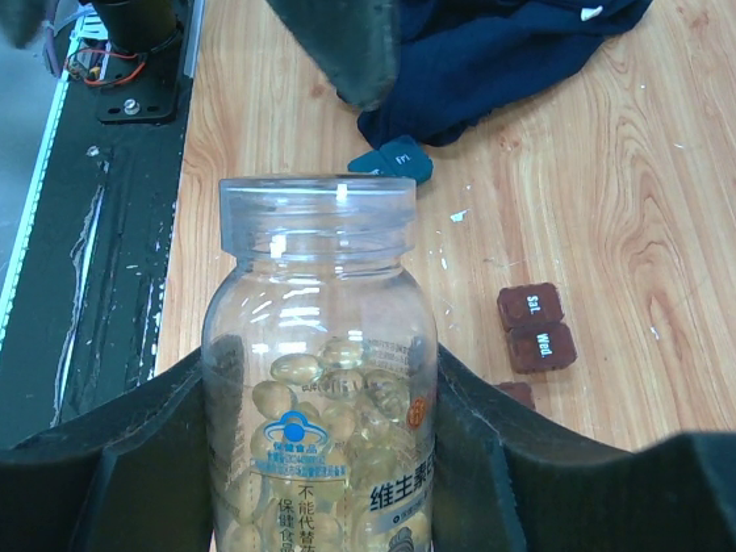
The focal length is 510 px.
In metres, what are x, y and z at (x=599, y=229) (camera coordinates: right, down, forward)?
(0.175, -0.035, 0.392)

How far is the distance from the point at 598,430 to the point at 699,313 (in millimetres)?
115

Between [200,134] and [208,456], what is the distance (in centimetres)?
38.2

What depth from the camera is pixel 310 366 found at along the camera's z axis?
88 millimetres

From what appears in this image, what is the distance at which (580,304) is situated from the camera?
36.9 centimetres

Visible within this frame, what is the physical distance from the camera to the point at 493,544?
0.070 m

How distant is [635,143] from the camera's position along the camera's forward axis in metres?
0.422

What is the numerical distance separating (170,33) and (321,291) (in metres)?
0.471

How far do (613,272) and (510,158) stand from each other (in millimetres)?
120

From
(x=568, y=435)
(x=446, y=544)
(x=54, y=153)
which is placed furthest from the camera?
(x=54, y=153)

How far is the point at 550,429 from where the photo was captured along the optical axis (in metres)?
0.082

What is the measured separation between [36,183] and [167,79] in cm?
14.5

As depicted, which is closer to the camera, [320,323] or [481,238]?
[320,323]

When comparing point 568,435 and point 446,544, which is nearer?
point 568,435

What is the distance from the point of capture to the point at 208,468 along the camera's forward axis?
0.111 m

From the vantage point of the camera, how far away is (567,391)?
34.5cm

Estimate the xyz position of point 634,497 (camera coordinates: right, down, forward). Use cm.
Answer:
(2.2, 1.8, 4.2)

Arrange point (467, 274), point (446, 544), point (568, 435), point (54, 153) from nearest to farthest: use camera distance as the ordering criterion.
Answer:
point (568, 435)
point (446, 544)
point (467, 274)
point (54, 153)

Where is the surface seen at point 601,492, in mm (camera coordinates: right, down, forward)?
(21, 20, 46)

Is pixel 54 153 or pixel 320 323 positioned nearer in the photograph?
pixel 320 323

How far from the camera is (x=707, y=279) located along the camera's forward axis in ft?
1.227

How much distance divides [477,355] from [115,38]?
416 mm

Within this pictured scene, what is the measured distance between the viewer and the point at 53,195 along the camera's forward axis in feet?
1.359
